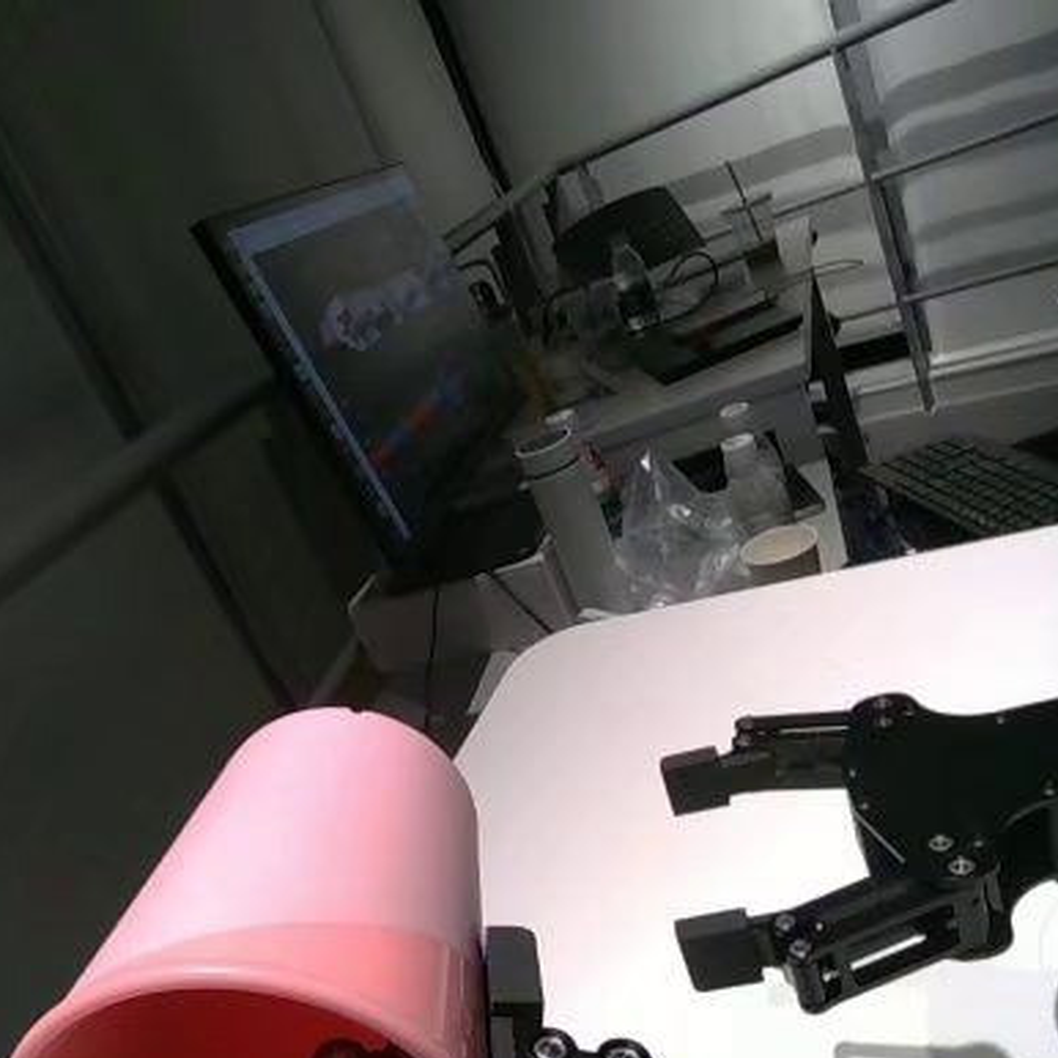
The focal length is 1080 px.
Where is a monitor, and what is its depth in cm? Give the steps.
Position in the image: (343, 280)
Endpoints: (295, 195), (463, 478)
Size in the image = sqrt((463 - 295)**2 + (478 - 195)**2) = 329 px
Physical size ~ 35.1 cm
Distance = focal length * physical size / size in the image = 1080 * 35.1 / 329 = 115.2 cm
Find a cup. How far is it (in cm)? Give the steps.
Position in the image: (788, 549)
Endpoints: (743, 562), (818, 545)
Size in the image = sqrt((818 - 743)**2 + (562 - 545)**2) = 77 px
Physical size ~ 6.9 cm
Distance = focal length * physical size / size in the image = 1080 * 6.9 / 77 = 96.8 cm
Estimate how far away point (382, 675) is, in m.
1.361
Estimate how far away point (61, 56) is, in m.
1.457
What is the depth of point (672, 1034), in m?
0.446
